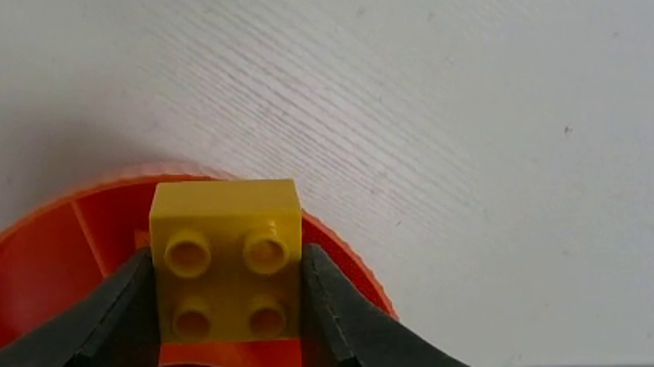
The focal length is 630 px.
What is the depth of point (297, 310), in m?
0.137
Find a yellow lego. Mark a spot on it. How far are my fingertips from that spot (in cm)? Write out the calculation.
Where the fingertips would meet: pixel (231, 260), depth ≈ 14.9 cm
Yellow lego: pixel (224, 237), depth ≈ 13.0 cm
Forward = object depth - fingertip depth = 13.0 - 14.9 = -1.9 cm
Right of the fingertips ≈ -0.1 cm
Down from the fingertips ≈ -0.7 cm
Straight-line distance = √(forward² + right² + down²) = √((-1.9)² + (-0.1)² + (-0.7)²) = 2.0 cm
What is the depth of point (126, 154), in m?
0.263
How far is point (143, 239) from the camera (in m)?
0.185
